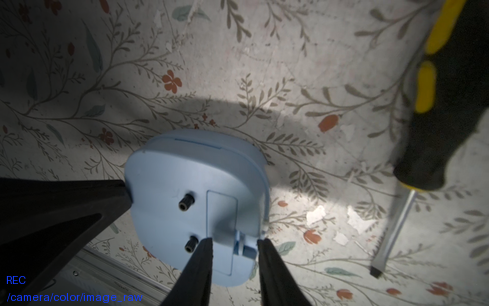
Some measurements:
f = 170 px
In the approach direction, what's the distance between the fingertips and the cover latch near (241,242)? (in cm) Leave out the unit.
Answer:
0.7
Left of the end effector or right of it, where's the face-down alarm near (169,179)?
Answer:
left
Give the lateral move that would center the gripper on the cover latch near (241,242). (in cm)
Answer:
right 0.2
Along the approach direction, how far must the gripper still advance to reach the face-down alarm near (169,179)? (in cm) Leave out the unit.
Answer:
2.0
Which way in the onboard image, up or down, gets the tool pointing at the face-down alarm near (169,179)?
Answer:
up
